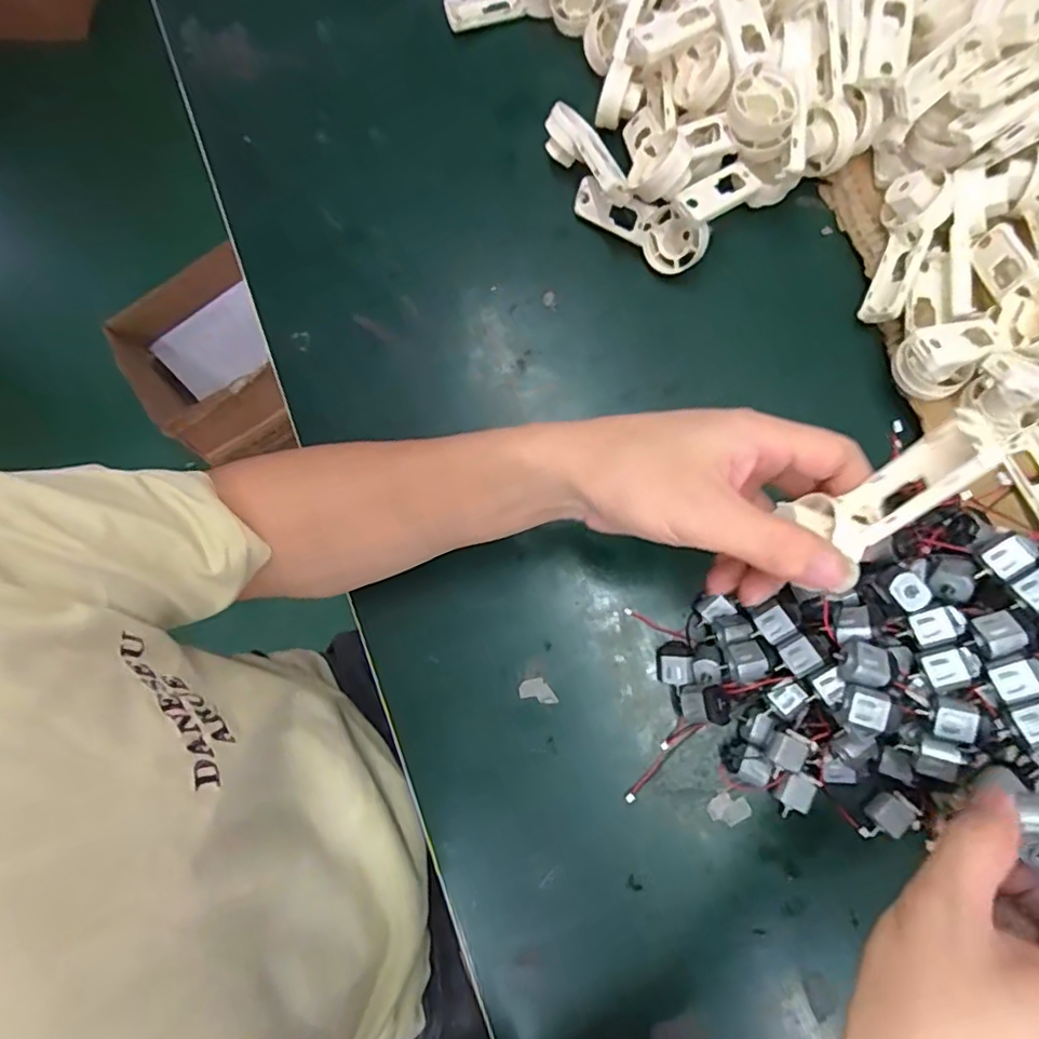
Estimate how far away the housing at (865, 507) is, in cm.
24.2
